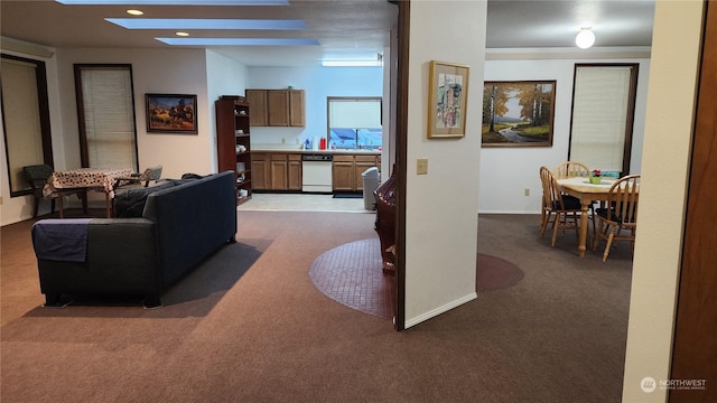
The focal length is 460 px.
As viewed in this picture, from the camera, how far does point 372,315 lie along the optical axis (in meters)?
3.29

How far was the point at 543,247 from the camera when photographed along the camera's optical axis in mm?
5172

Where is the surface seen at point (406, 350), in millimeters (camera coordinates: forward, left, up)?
(2770, -288, -905)

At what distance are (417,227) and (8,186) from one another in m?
6.09

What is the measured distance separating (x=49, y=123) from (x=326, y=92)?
15.9 ft

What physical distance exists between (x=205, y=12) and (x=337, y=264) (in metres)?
3.01

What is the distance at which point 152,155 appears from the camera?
7242mm

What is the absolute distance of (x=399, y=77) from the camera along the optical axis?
111 inches

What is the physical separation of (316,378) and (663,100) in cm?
202

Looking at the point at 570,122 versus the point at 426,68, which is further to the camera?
the point at 570,122

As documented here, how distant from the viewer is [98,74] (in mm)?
7145

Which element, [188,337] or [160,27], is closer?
[188,337]

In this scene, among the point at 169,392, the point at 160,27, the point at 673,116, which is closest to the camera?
the point at 673,116

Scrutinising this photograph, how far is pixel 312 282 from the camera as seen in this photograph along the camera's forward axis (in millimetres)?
3982

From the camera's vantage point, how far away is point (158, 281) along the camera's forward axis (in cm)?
340

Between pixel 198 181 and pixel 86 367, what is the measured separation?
6.44 feet

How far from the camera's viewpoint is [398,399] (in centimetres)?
228

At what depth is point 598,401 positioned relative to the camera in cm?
226

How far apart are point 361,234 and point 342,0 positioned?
2768 millimetres

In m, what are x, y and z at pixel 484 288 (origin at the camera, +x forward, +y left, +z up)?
(3.87, -1.07, -0.73)

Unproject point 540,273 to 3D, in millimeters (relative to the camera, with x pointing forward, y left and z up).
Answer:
(4273, -1700, -675)

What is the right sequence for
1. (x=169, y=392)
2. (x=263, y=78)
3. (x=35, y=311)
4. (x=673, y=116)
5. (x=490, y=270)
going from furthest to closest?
(x=263, y=78), (x=490, y=270), (x=35, y=311), (x=169, y=392), (x=673, y=116)
